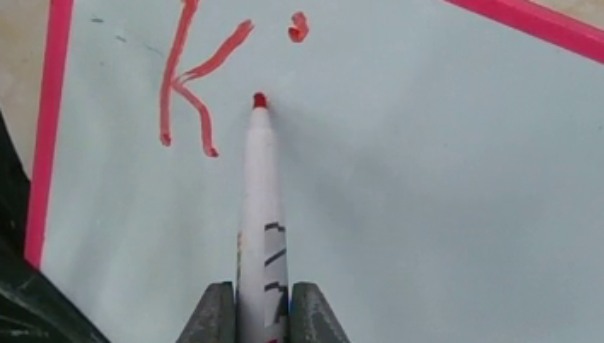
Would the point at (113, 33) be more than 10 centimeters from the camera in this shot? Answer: Yes.
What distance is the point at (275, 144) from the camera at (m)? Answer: About 0.188 meters.
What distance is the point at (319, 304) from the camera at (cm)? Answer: About 12.4 centimeters.
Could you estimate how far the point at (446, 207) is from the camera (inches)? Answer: About 7.3 inches.
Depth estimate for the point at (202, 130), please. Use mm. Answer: About 191 millimeters.
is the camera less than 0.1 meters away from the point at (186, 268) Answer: No.
